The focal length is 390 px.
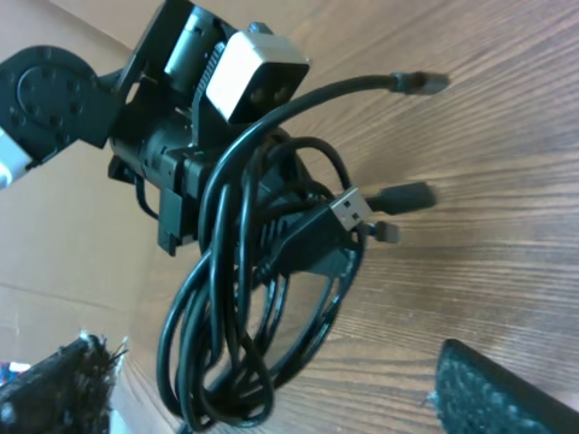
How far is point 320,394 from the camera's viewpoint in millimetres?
387

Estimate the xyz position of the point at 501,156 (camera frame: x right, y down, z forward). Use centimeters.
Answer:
(17.1, -4.9, 32.0)

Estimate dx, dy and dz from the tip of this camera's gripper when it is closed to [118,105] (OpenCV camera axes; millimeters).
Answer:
(-104, -104, 146)

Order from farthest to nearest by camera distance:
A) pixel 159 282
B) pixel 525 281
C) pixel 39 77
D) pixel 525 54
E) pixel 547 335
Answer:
pixel 159 282, pixel 525 54, pixel 525 281, pixel 547 335, pixel 39 77

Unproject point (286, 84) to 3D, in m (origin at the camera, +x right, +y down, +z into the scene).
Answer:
(-0.002, -0.071, 0.209)

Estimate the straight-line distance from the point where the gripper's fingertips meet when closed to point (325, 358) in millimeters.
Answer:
324

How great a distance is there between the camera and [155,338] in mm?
779

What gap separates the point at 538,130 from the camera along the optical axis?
0.302 metres

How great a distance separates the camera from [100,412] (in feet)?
0.280

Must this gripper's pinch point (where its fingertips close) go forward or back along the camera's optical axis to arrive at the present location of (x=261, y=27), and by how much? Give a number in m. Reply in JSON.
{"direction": "forward", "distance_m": 0.110}

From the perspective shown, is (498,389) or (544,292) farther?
(544,292)

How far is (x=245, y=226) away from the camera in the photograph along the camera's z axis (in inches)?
5.66

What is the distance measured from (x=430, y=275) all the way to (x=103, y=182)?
2.698 ft

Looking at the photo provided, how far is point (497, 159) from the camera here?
321 mm

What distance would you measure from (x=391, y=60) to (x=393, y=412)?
38.4cm

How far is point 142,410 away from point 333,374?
497mm

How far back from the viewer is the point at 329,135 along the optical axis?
1.728ft

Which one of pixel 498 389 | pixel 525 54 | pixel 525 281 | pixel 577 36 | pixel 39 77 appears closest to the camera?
pixel 498 389

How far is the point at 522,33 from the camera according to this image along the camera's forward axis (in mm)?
342

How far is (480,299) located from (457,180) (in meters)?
0.106

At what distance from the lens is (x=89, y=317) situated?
2.867ft

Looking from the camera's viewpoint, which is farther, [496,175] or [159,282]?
[159,282]

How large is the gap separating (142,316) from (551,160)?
2.755ft

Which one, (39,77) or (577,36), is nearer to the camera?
(39,77)

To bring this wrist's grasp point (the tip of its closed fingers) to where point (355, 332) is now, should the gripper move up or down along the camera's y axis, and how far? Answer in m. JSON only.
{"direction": "down", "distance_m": 0.077}

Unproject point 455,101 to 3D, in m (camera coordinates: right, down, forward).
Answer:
(0.158, -0.110, 0.376)

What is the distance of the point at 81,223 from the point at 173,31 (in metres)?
0.751
